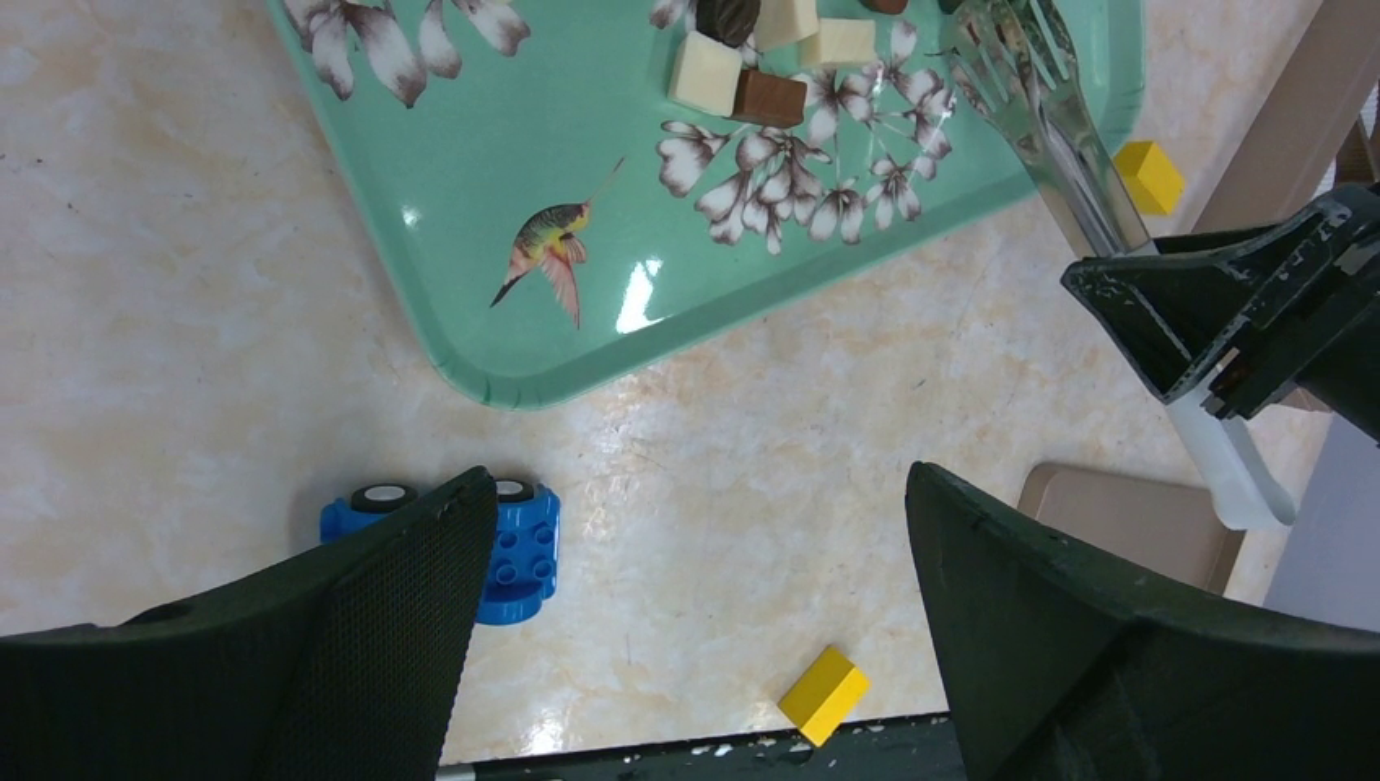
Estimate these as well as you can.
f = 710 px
Pretend the robot grabs the tray at [485, 98] and brings it to the yellow block at [825, 692]. Does the gripper carry it left or right in the frame?
A. left
B. right
Answer: B
Relative to where the tray at [485, 98] is, is the yellow block at [825, 692] farther from the lens or closer to it?
A. farther
B. closer
Answer: A
From the brown chocolate cube at [768, 101] to the yellow block at [825, 692]: what is the 3D move in camera-relative left/right, up/down and forward/back?
A. left by 4.5cm, up by 30.9cm and forward by 10.9cm
B. right by 4.5cm, down by 30.9cm and forward by 10.9cm
C. left by 4.5cm, down by 30.9cm and forward by 10.9cm
D. right by 4.5cm, up by 30.9cm and forward by 10.9cm
Answer: B
Starting at the tray at [485, 98] in the picture, would you move down or up to reach the yellow block at [825, 692]?
A. down
B. up
Answer: A
Is the yellow block at [825, 692] too wide to fit between the fingers when they open to 8cm?
A. No
B. Yes
Answer: A
